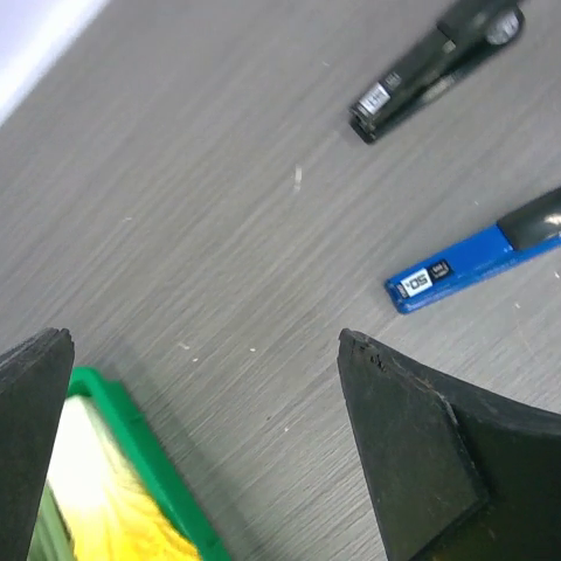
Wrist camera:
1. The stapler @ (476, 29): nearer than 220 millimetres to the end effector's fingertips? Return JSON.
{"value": false}
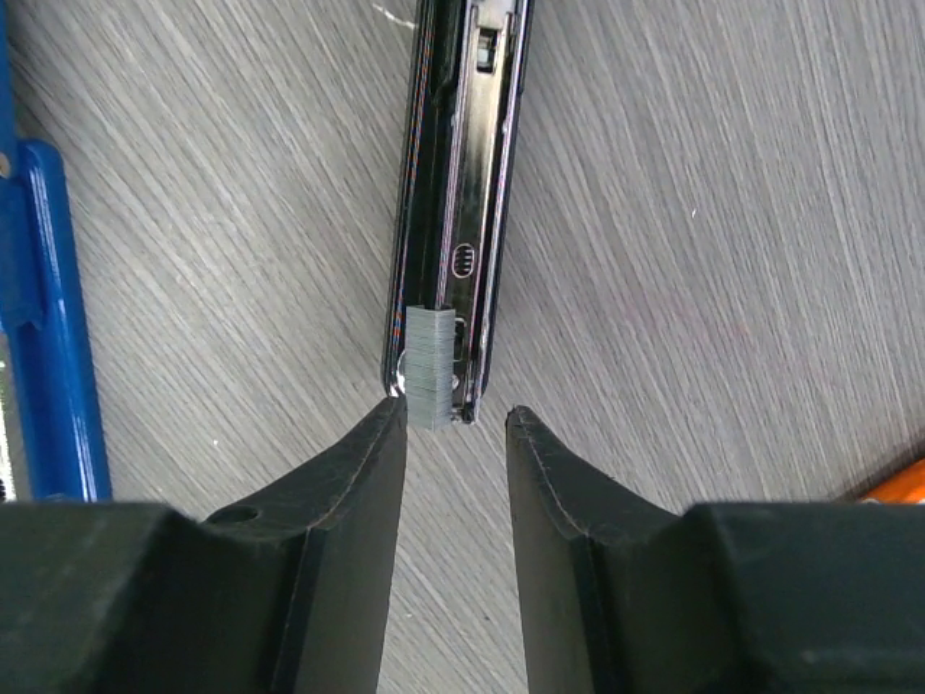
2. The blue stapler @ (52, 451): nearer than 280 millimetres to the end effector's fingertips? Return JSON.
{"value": true}
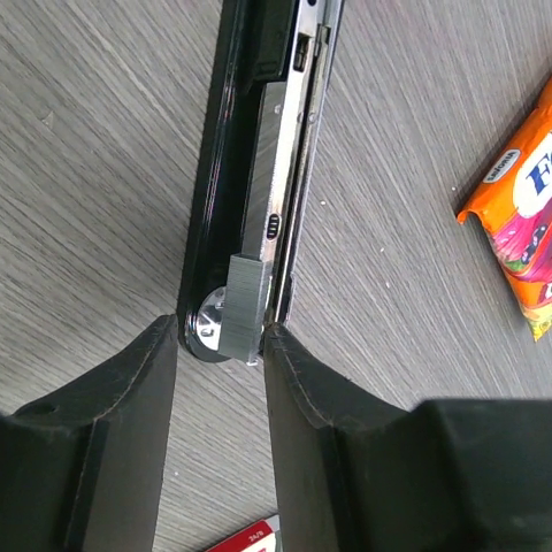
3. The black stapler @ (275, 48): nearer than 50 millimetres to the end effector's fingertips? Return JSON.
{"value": false}
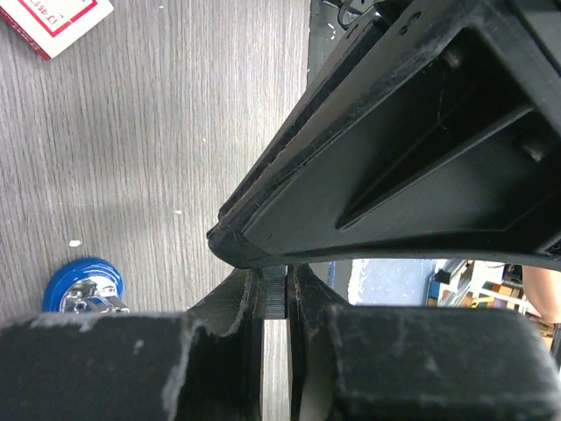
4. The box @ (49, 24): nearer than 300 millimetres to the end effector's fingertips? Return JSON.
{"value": true}
